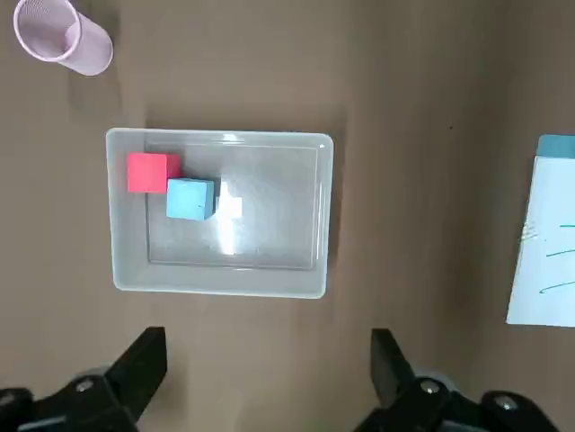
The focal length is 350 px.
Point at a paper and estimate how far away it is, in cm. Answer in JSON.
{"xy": [542, 301], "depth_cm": 62.2}
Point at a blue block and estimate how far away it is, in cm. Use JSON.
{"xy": [190, 197], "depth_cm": 54.3}
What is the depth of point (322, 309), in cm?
63.3
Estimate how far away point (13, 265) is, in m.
0.63
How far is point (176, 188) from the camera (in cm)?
54.1
